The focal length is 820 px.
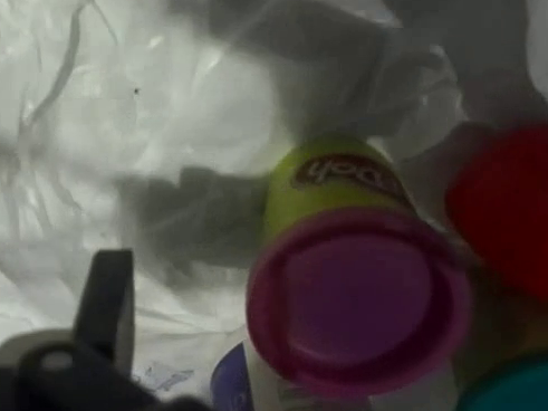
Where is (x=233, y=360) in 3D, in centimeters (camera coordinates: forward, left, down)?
(24.5, 1.2, 4.6)

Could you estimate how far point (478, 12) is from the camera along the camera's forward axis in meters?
0.206

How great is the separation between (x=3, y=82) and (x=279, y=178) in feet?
0.251

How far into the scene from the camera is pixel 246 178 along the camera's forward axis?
0.749ft

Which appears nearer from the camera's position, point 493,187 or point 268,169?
point 493,187

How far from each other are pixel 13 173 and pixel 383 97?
10.2cm

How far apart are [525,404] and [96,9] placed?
0.475ft

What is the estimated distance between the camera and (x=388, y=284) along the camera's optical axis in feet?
0.632

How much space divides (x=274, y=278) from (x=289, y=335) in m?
0.018

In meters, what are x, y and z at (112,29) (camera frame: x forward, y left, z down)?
(0.204, 0.041, -0.045)

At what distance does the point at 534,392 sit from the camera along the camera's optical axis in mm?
208

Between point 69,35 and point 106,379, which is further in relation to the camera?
point 69,35

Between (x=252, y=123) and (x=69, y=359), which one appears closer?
(x=69, y=359)

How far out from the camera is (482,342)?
0.715 ft

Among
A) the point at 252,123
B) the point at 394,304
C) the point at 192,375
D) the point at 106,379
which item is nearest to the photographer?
the point at 106,379

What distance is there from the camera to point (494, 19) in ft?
0.677

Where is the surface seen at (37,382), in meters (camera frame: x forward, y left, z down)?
(0.108, 0.032, 0.024)

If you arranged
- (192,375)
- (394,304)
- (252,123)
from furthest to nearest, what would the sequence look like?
1. (192,375)
2. (252,123)
3. (394,304)

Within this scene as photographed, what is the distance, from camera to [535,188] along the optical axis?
0.658 ft

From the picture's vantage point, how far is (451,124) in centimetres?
22.0

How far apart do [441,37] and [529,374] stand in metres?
0.085

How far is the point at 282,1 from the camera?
0.204 m

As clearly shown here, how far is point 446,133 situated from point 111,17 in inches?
3.67
